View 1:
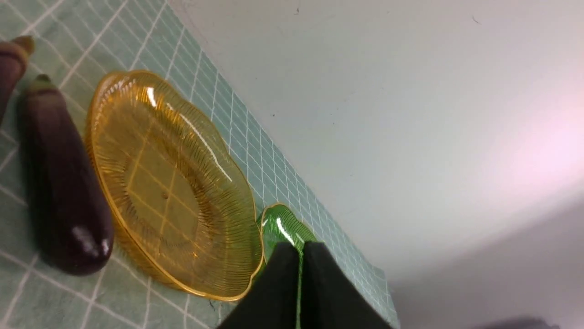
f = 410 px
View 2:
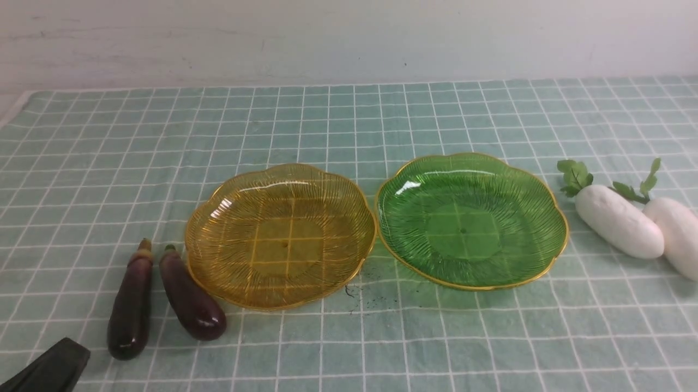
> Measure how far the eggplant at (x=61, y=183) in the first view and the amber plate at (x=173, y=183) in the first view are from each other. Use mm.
They're about 186 mm apart.
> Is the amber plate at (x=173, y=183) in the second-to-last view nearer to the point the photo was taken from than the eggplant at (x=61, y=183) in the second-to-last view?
Nope
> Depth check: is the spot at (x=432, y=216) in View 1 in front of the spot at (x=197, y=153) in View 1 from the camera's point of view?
Nope
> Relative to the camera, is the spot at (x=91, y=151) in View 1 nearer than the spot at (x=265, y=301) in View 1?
Nope
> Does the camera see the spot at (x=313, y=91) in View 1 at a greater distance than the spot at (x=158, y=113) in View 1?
Yep
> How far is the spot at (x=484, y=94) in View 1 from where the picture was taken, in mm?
808 mm or so.
